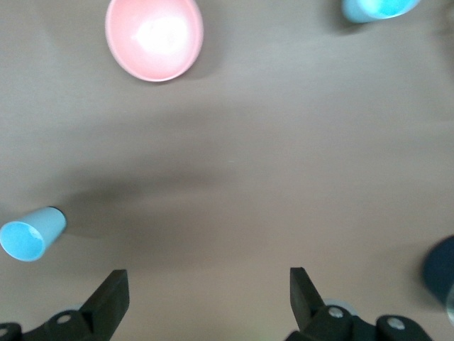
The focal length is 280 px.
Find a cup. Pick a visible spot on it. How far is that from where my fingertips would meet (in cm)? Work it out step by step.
Where the fingertips would meet: pixel (210, 271), depth ≈ 16.4 cm
Cup: pixel (358, 11), depth ≈ 37.6 cm
Forward = object depth - fingertip depth = 37.6 - 16.4 = 21.2 cm
Right of the fingertips ≈ 19.0 cm
Down from the fingertips ≈ -28.2 cm
Distance = √(forward² + right² + down²) = √(21.2² + 19.0² + (-28.2)²) = 40.1 cm
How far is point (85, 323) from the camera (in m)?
0.103
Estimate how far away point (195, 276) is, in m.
0.579
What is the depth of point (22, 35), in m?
0.445
